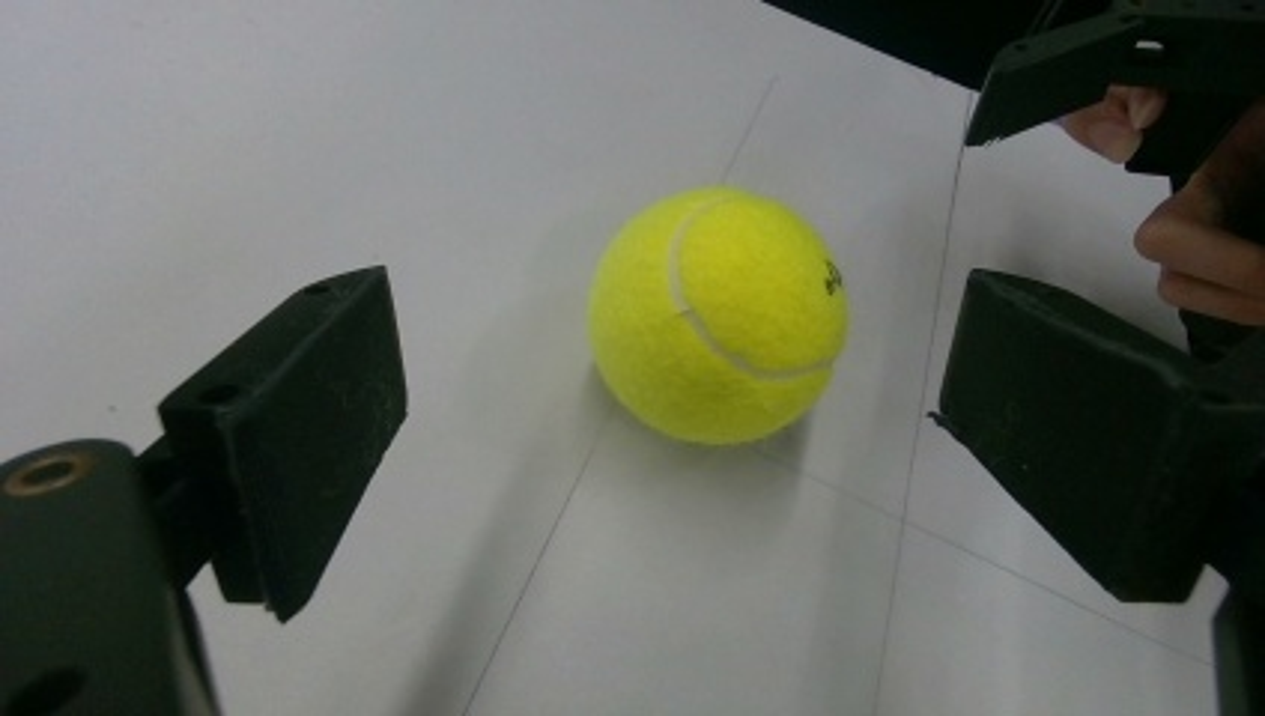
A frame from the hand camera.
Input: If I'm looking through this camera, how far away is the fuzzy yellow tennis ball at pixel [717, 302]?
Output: Approx. 14.3 centimeters.
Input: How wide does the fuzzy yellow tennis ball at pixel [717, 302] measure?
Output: Approx. 6.2 centimeters.
